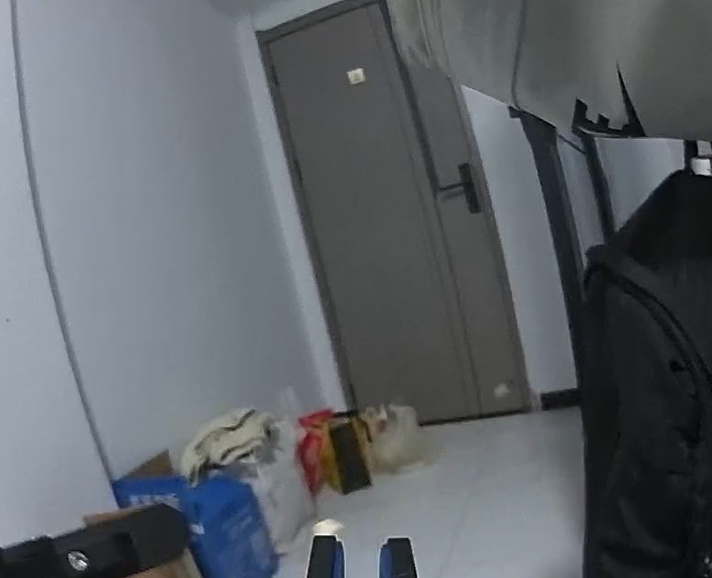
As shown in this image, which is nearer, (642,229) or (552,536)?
(642,229)

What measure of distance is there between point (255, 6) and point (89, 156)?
4.856 ft

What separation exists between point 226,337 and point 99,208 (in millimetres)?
671

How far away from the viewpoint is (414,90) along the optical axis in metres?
2.327

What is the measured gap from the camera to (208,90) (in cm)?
215.8

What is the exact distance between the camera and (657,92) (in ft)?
0.868

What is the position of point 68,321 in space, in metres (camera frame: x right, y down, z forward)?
(-0.710, 0.054, 1.268)

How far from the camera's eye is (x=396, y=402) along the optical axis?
2507mm

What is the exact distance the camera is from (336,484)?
1833 mm

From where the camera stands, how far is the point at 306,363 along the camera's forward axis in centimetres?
243.7

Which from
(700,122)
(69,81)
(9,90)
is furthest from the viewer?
(69,81)

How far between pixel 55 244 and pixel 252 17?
1.753 m

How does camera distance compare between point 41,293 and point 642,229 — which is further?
point 41,293

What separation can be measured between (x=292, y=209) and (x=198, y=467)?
141.5 centimetres

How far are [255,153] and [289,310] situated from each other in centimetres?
71.8

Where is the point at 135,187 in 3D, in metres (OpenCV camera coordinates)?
(-0.667, -0.334, 1.626)

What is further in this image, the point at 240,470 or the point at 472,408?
the point at 472,408

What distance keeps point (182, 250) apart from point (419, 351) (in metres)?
1.142

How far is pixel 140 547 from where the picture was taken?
5.71 inches

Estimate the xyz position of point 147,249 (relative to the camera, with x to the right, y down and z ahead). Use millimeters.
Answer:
(-625, -137, 1629)

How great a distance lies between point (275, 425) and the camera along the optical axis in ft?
5.083

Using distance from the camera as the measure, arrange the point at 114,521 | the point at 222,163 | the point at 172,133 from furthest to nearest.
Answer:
the point at 222,163 > the point at 172,133 > the point at 114,521

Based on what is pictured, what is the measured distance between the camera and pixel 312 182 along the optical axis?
252.7cm
